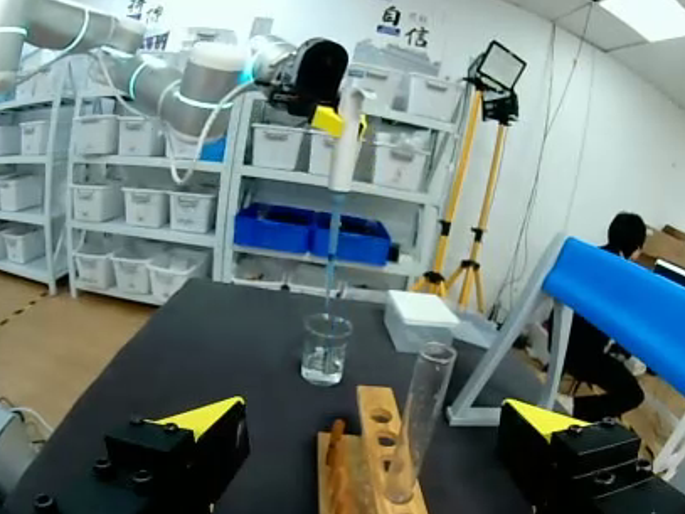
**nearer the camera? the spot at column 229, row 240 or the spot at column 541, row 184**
spot at column 229, row 240

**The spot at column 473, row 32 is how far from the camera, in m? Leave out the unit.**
2.09

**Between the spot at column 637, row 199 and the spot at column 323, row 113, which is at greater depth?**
spot at column 637, row 199

